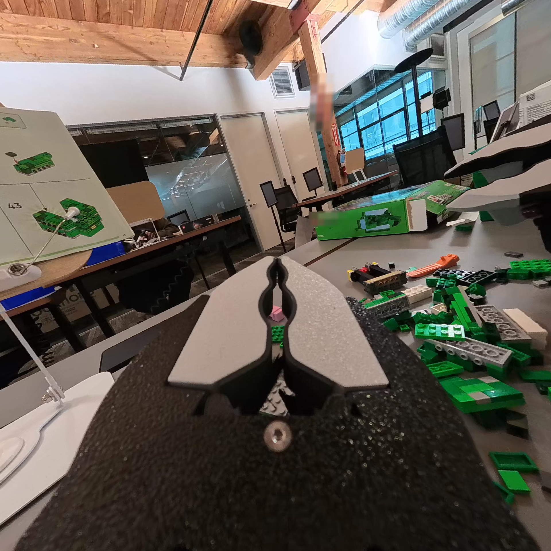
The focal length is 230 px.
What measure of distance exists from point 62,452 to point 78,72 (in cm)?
431.4

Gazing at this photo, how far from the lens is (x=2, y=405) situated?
0.34 meters

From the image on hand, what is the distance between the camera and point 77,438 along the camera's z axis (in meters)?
0.22

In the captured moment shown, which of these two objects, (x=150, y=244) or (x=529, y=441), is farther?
(x=150, y=244)

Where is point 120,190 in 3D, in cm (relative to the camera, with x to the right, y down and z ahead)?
(-89.7, -49.0, 133.7)

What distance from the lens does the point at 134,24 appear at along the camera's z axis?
9.792 feet

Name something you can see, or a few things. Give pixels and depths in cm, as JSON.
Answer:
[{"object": "white stand", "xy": [44, 417], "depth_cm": 26.3}, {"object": "instruction booklet", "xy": [44, 193], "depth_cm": 25.7}, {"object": "grey table", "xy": [387, 250], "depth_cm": 45.6}]

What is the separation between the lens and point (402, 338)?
0.22 meters

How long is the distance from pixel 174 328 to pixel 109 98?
4.30 metres

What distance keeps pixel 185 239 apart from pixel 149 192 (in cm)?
40.9

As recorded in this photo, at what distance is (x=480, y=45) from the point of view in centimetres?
482.2

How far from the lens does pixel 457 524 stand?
3.9 cm

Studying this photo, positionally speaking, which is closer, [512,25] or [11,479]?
[11,479]

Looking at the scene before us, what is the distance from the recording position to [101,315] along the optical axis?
162.9cm

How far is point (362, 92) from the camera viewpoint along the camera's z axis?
478.8 cm

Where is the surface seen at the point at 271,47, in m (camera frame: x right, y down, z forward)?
(-0.069, -3.563, 3.608)

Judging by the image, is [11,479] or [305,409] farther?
[11,479]

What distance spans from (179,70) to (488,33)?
20.191 ft
